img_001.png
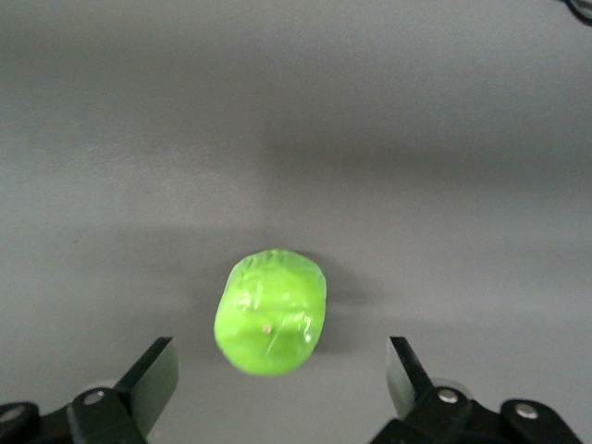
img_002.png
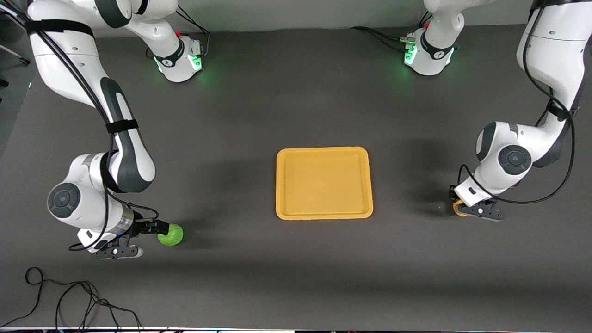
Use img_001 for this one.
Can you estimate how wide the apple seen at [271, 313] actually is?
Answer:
Around 2.4 inches.
